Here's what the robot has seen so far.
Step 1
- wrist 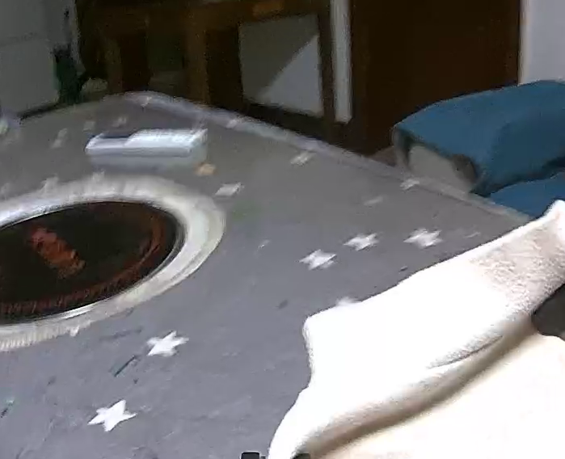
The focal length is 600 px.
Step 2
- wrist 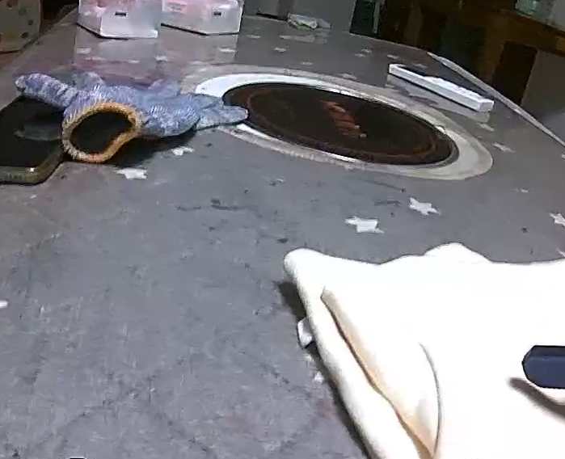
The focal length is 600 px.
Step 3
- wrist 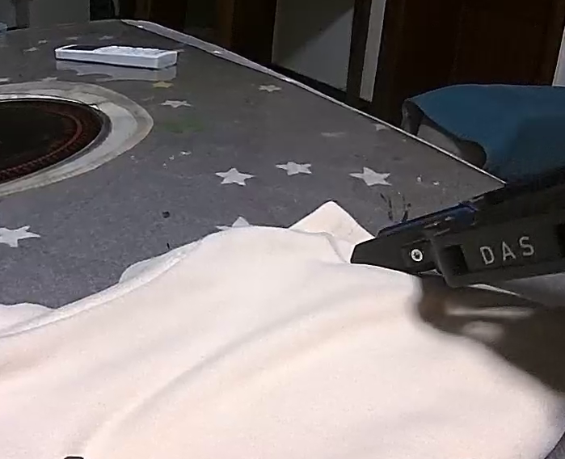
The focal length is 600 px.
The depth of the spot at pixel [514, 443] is 0.5 feet.
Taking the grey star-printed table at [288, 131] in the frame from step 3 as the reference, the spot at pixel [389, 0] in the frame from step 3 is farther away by 6.5 feet.
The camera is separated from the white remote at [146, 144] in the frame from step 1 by 2.4 feet.
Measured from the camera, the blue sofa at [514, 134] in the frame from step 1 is 4.4 feet away.
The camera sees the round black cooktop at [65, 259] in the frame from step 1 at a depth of 1.6 feet.
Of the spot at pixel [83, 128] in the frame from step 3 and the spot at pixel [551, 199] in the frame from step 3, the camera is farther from the spot at pixel [83, 128] in the frame from step 3.
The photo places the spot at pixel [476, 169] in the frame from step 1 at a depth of 4.2 feet.
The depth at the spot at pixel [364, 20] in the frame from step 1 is 8.2 feet.
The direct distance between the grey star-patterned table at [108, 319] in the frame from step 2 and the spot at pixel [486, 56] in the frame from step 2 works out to 7.6 feet.
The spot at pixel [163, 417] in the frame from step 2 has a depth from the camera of 0.7 feet.
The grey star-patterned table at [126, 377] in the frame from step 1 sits 1.1 feet from the camera.
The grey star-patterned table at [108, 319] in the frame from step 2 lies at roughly 0.8 feet from the camera.
